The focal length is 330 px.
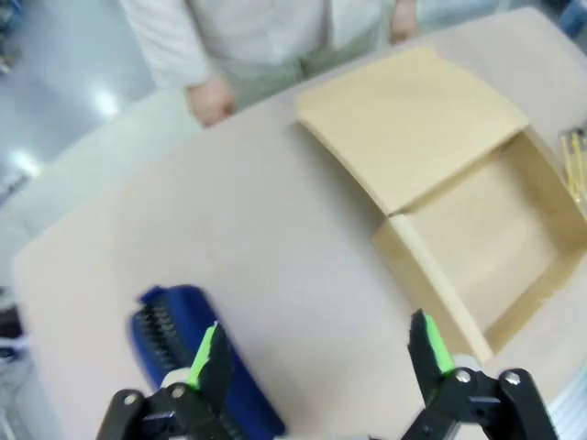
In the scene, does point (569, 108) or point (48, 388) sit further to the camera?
point (569, 108)

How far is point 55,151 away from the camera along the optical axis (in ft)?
4.312

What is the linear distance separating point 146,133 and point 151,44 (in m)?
1.140

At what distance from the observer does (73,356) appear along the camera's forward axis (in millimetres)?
349

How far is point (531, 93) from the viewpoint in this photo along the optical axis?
0.474m

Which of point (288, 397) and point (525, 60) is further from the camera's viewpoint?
point (525, 60)

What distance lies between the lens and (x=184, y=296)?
300 mm

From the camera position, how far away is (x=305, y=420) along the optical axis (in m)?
0.335

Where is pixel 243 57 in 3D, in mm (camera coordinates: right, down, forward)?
(-84, -278, 499)

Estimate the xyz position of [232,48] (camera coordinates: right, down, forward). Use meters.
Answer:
(-0.099, -0.284, 0.477)

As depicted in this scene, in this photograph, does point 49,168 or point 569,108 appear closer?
point 569,108

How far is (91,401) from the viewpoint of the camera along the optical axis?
1.085ft

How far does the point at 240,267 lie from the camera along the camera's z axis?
0.391 meters

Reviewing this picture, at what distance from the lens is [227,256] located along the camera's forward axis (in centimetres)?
39.5

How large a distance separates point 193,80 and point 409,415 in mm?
554

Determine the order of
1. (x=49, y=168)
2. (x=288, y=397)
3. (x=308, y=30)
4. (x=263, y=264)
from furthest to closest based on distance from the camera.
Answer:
(x=49, y=168)
(x=308, y=30)
(x=263, y=264)
(x=288, y=397)

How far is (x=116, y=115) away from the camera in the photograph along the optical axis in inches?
52.50

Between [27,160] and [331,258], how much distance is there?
1653mm

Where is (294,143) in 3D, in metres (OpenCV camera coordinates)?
(0.001, -0.111, 0.442)

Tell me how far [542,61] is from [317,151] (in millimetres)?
560

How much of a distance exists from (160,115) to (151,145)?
0.536 feet

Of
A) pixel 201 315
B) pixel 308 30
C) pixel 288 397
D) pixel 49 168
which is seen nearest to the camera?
pixel 201 315

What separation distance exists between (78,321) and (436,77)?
0.595m
